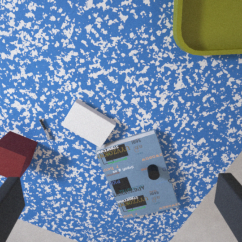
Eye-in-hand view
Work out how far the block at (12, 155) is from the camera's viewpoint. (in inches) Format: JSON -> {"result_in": 15.4}
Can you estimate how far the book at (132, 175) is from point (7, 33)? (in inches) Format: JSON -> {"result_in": 13.7}
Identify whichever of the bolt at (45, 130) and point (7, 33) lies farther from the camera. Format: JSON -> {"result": "bolt at (45, 130)"}
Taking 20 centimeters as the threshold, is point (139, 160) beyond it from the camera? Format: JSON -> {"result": true}
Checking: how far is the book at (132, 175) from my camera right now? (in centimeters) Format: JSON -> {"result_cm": 45.0}
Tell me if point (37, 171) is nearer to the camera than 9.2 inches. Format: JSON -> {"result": false}
